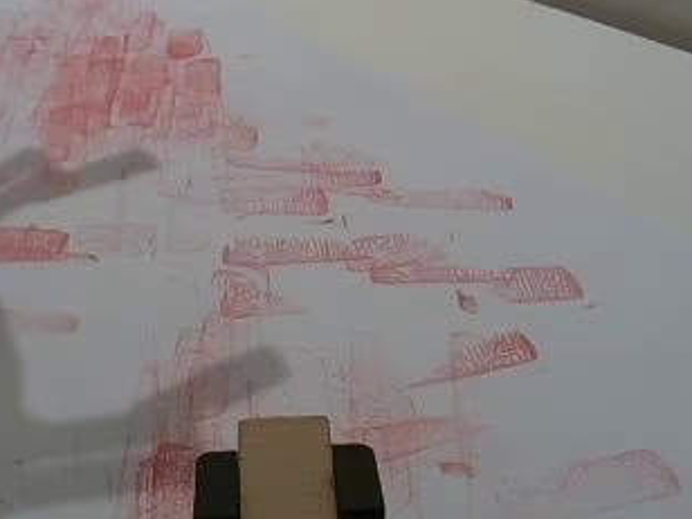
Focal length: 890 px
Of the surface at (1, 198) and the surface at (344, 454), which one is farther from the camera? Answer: the surface at (1, 198)
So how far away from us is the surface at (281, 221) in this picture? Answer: 25.4 cm
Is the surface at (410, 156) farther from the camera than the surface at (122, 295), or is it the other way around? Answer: the surface at (410, 156)
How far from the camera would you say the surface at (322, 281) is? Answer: 24.0 cm
